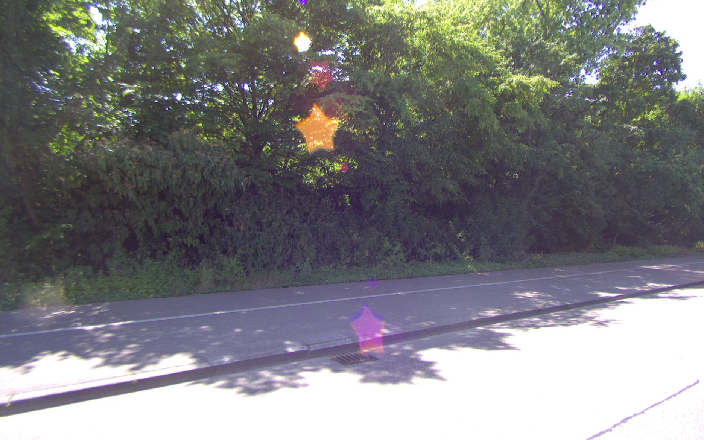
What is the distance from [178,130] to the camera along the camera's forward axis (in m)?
8.93

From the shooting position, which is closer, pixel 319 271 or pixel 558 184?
pixel 319 271

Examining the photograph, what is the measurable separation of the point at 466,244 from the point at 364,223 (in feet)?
13.9

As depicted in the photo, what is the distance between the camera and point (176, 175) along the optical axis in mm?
8447

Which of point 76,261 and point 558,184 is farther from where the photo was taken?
point 558,184

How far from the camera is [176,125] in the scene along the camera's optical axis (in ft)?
31.4

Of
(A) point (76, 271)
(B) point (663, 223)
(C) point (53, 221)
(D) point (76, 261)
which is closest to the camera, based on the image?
(A) point (76, 271)

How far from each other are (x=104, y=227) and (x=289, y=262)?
471cm

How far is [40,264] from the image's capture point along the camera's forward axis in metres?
8.17

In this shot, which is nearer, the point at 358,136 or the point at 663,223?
the point at 358,136

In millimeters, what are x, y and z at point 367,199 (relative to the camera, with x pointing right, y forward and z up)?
(521, 12609, 677)

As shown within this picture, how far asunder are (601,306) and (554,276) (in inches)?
144

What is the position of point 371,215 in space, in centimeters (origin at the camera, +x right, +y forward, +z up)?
(63, 1219, 13)

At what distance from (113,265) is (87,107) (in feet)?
11.0

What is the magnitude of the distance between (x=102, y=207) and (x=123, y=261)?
1506 mm

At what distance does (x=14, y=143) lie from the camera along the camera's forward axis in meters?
8.13

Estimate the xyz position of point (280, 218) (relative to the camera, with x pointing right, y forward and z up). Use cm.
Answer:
(-214, 1112, 4)

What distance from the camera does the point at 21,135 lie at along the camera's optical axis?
25.2 ft

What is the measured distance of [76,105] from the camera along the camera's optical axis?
787 centimetres

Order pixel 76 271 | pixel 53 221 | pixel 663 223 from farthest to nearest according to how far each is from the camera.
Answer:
pixel 663 223, pixel 53 221, pixel 76 271

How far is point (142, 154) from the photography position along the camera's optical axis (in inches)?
312

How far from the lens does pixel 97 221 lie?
9.16 m

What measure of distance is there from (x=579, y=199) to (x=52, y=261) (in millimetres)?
19785
